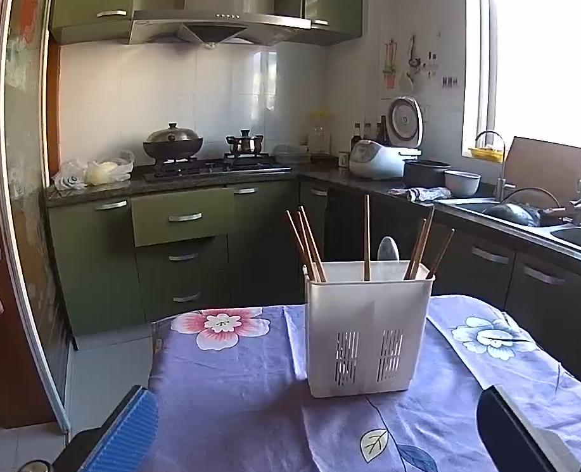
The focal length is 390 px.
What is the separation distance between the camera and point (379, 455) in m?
0.354

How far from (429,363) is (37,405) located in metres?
1.434

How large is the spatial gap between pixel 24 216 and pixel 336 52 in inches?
83.40

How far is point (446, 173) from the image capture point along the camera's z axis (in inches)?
57.02

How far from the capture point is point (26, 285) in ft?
3.759

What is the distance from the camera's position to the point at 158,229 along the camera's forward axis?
1.687 metres

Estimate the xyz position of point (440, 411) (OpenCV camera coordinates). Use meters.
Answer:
(0.182, 0.211, 0.415)

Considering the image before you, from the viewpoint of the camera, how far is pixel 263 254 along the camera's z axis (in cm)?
206.6

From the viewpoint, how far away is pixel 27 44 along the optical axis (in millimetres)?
1206

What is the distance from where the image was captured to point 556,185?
1.232 metres

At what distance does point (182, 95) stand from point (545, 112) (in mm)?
1956

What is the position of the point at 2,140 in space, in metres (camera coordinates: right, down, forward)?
(-0.873, -0.316, 0.925)

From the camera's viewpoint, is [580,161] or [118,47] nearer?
[580,161]

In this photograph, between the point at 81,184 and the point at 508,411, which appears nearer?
the point at 508,411

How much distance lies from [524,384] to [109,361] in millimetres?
1802

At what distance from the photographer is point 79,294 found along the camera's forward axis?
170.0 cm

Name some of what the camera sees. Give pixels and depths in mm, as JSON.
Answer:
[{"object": "caddy", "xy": [369, 334], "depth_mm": 426}, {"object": "counter", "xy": [299, 172], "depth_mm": 2031}]

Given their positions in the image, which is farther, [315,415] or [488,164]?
[488,164]
